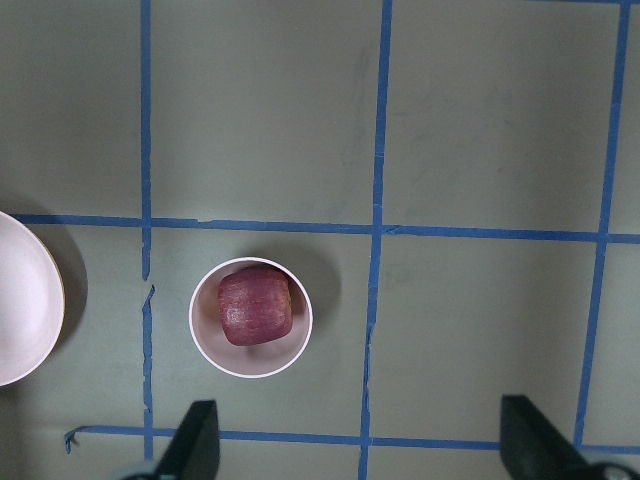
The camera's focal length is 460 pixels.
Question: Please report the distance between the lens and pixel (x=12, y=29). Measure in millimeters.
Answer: 469 millimeters

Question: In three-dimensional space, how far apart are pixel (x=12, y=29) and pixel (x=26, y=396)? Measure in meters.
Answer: 0.394 meters

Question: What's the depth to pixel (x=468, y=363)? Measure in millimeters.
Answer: 504 millimeters

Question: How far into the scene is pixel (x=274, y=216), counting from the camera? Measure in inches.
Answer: 19.3 inches

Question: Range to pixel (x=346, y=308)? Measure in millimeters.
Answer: 500 millimeters

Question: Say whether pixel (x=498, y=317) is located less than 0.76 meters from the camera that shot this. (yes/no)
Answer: yes

